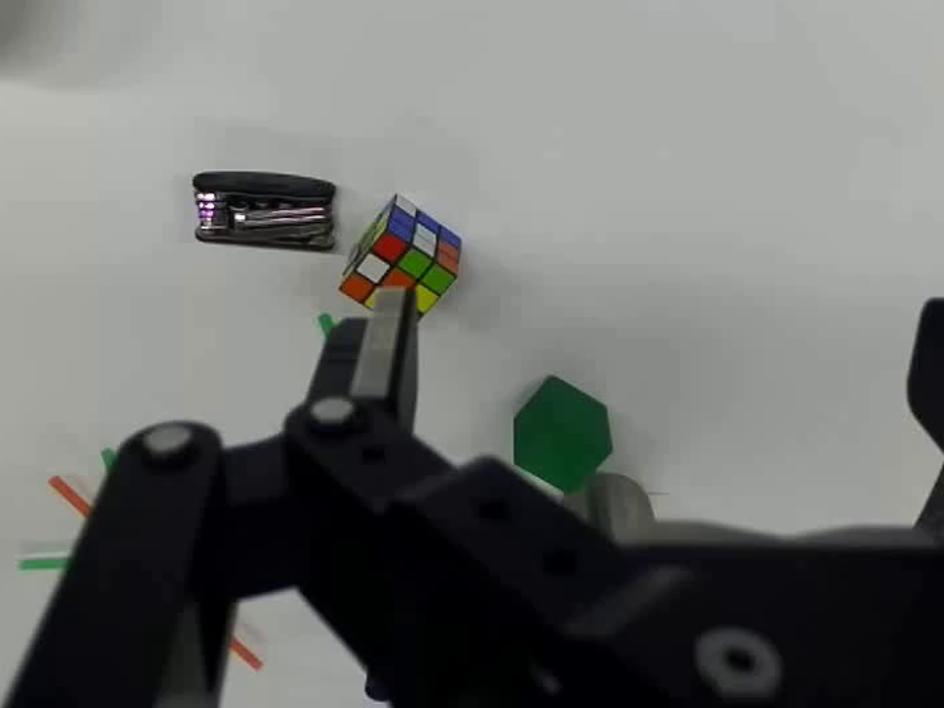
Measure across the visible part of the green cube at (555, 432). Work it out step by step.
Actual span ≈ 7.2 cm
Edges: (519, 409), (603, 462)
Apparent span = √((603 − 519)² + (462 − 409)²) = 99 px
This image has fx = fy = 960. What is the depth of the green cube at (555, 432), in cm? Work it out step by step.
Distance = focal length × actual span ÷ apparent span = 960 × 7.2 ÷ 99 = 69.8 cm
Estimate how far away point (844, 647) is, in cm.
7.8
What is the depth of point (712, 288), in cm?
64.4
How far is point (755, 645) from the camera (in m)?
0.07
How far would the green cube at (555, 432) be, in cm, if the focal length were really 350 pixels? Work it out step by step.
Distance = focal length × actual span ÷ apparent span = 350 × 7.2 ÷ 99 = 25.5 cm
